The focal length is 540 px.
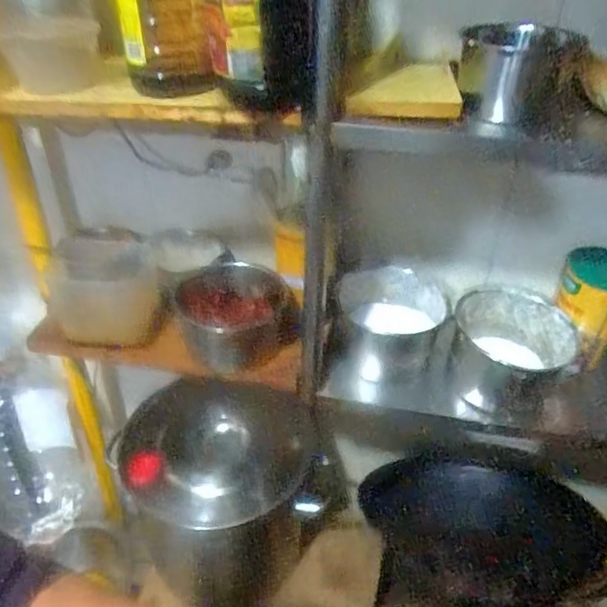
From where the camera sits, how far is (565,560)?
3.263 ft

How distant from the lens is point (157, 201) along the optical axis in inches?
41.62

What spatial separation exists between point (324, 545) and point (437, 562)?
281mm

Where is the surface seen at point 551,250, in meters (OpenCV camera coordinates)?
(0.405, -0.086, 0.881)

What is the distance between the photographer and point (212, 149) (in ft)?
2.907

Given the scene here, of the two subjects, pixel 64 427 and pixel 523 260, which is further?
pixel 64 427

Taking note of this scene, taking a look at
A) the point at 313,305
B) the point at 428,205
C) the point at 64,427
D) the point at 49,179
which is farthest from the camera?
the point at 64,427

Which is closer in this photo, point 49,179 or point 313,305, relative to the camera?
point 313,305

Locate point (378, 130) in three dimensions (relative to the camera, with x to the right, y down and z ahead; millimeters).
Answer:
(85, -197, 617)

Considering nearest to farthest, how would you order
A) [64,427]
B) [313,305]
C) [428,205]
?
[428,205], [313,305], [64,427]

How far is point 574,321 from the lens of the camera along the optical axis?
82.7 cm

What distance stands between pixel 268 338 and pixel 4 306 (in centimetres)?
60.8

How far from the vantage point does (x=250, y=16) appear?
1.763 ft

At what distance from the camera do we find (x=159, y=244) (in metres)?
1.005

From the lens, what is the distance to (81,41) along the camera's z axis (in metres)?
0.599

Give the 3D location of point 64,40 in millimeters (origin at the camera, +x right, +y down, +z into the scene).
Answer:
(-265, -291, 604)

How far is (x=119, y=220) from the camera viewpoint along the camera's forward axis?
114.0cm

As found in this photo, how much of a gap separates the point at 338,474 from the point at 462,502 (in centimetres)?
27.6

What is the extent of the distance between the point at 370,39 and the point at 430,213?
1.065 feet

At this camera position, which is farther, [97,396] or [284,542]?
[97,396]

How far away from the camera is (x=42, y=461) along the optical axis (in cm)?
116.0

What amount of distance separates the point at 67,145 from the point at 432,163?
0.646 metres

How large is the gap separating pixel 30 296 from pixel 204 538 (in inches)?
23.74
